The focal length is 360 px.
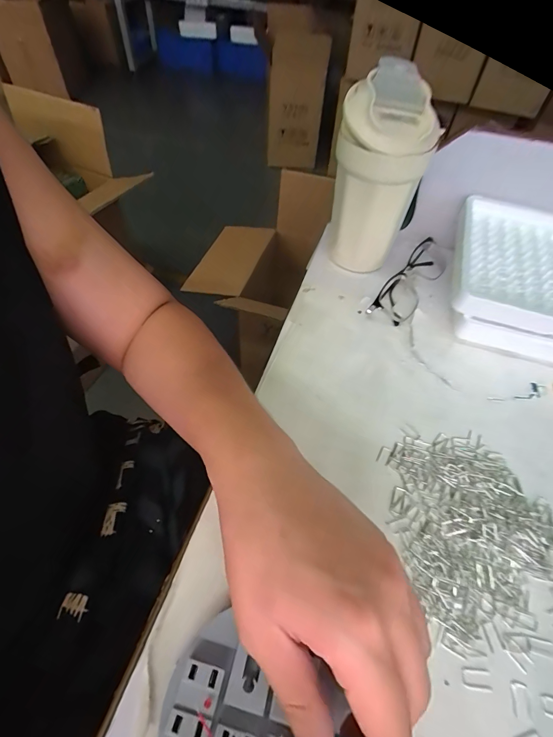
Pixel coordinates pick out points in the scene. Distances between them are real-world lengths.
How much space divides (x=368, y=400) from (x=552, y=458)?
5.87 inches

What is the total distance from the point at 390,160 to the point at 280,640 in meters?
0.35

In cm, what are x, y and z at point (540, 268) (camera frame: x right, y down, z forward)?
(26.5, -10.0, 36.5)

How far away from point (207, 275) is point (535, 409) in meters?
0.90

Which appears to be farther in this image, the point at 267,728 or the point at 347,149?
the point at 347,149

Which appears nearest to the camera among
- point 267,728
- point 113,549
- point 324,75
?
point 267,728

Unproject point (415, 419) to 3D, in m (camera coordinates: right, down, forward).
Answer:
(0.119, 0.044, 0.311)

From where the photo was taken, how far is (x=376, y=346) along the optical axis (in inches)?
14.29

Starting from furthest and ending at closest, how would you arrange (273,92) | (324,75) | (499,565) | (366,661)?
(273,92)
(324,75)
(499,565)
(366,661)

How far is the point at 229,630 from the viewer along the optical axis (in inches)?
8.19

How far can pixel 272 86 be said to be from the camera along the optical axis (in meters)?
1.85

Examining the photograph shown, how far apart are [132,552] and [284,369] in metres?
0.23

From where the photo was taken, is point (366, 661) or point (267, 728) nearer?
point (366, 661)

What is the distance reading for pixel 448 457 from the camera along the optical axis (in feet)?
0.95

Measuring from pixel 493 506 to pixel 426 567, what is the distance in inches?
2.83

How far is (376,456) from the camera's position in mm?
290

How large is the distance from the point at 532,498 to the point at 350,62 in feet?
5.28

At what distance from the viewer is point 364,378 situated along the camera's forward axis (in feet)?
1.10

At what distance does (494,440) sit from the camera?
302mm

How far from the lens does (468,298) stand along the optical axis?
1.055ft

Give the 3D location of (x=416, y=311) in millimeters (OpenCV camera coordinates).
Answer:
(145, -59, 376)

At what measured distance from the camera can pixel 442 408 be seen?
318 mm

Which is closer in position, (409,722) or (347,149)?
(409,722)
